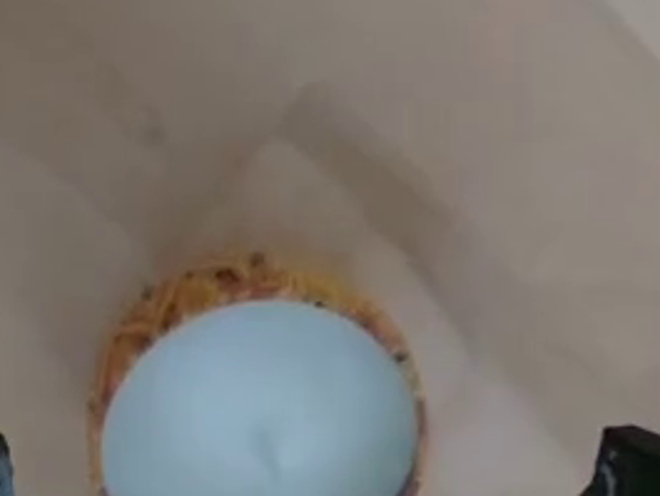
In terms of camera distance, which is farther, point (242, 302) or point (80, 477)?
point (80, 477)

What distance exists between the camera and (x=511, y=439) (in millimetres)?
189

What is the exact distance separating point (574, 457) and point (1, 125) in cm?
14.6

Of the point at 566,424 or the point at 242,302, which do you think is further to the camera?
the point at 566,424

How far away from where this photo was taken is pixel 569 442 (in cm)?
19.1

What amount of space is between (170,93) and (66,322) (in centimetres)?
5.2

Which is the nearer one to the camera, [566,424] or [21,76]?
[21,76]

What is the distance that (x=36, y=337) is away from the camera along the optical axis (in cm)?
16.3

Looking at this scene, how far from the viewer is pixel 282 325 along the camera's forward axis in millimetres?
135

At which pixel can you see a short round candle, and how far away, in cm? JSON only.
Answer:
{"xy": [260, 442], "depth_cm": 13.8}

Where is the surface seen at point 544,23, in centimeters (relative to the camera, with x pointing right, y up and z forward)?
(4.1, 4.3, 16.9)

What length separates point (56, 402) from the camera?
167mm

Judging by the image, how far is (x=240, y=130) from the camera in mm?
162

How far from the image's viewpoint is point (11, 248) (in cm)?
15.8

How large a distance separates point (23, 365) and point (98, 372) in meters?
0.016

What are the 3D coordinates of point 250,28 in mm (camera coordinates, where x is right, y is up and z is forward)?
(-16, 42, 158)

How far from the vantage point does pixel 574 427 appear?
0.191m
